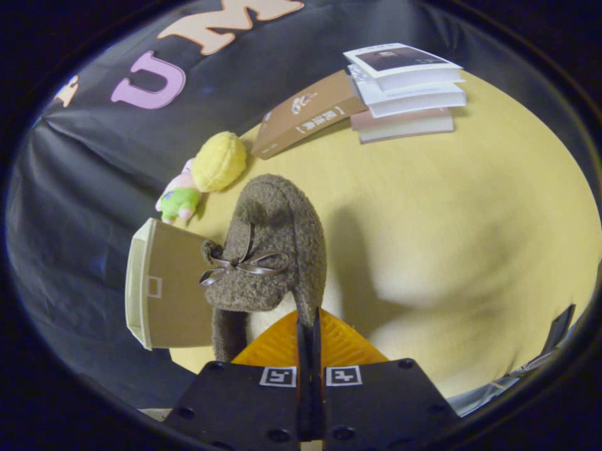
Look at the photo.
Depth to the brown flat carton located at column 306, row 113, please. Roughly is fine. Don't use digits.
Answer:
Three hundred thirty-two millimetres
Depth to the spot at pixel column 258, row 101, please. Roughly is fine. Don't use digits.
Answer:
Five hundred eighty-one millimetres
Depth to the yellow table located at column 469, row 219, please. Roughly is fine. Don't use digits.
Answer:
One hundred ninety-six millimetres
